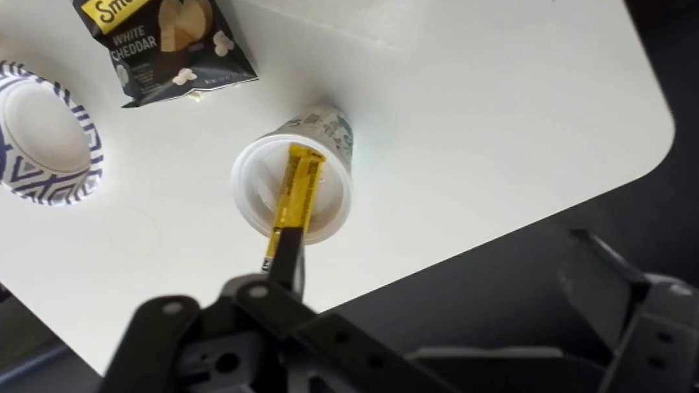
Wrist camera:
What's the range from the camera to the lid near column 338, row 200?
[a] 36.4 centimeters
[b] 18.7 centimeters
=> a
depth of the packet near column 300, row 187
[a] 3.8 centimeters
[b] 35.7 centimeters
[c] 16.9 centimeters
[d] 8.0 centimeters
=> b
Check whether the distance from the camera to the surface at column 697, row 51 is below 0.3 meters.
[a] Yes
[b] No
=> b
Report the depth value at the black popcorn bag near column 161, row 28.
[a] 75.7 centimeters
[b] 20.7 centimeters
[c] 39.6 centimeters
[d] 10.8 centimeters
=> c
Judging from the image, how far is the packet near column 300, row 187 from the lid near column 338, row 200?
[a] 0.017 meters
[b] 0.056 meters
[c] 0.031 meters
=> c
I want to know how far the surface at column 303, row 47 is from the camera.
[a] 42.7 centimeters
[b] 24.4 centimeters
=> a
